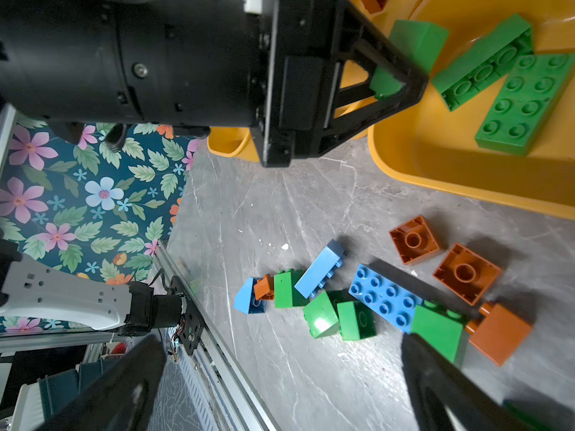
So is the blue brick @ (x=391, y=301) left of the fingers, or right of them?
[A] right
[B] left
A

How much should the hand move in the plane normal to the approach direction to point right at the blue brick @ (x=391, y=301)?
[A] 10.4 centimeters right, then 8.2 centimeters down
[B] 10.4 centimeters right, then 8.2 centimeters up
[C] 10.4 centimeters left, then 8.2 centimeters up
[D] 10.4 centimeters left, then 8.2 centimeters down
A

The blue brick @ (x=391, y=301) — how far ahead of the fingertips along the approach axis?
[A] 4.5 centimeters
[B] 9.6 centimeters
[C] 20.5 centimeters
B

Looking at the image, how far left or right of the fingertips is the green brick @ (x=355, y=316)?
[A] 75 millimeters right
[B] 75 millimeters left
A

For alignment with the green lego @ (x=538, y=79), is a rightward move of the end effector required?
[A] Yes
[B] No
A

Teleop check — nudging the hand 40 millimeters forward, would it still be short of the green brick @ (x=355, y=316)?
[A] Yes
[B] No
A

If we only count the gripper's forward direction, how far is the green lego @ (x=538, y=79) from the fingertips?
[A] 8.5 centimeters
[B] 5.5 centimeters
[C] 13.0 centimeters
C

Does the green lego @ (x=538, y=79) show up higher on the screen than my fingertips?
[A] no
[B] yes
B

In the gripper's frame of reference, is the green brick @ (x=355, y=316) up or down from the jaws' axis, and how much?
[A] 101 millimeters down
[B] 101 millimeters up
A

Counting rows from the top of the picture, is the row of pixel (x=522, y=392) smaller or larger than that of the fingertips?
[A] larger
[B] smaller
A

